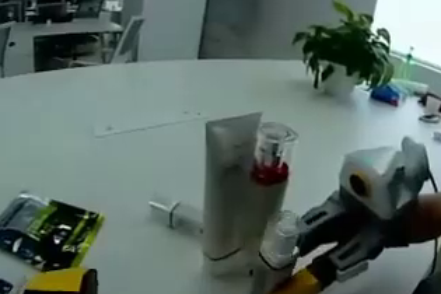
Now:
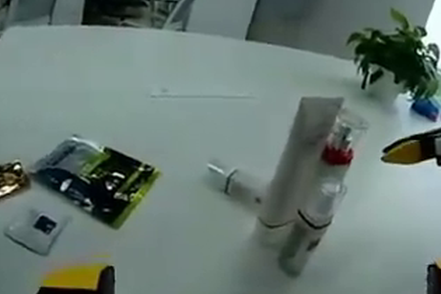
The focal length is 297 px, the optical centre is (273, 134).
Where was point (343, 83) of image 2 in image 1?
[295, 85]
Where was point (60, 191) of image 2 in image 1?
[13, 251]
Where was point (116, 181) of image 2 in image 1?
[64, 233]
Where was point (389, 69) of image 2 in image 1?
[340, 62]
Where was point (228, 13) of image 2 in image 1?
[177, 34]
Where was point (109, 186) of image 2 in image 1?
[57, 240]
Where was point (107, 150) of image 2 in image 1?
[52, 203]
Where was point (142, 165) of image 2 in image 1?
[86, 213]
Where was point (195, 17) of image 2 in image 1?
[143, 45]
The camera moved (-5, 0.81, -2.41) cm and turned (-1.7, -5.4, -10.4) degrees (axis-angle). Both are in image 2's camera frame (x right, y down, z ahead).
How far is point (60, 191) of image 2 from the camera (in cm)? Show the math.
Same point in image 1: (13, 251)
Lens distortion: too large to triangulate
Estimated depth ≈ 28.4 cm
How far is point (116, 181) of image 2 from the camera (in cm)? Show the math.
Same point in image 1: (64, 233)
Lens distortion: too large to triangulate
Estimated depth ≈ 33.7 cm
